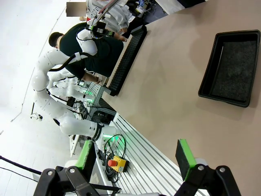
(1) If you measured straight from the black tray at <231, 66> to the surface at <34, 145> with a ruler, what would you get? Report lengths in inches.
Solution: approx. 172.7 in
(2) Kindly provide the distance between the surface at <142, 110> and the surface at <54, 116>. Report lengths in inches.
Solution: approx. 24.2 in
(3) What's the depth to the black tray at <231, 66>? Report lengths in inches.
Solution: approx. 11.3 in
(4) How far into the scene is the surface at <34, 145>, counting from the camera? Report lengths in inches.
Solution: approx. 130.2 in
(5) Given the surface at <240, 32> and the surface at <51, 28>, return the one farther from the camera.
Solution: the surface at <51, 28>
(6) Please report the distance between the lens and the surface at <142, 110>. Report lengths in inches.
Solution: approx. 23.1 in
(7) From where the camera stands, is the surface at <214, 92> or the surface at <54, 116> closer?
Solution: the surface at <214, 92>
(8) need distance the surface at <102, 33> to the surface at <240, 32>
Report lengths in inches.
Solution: approx. 25.2 in
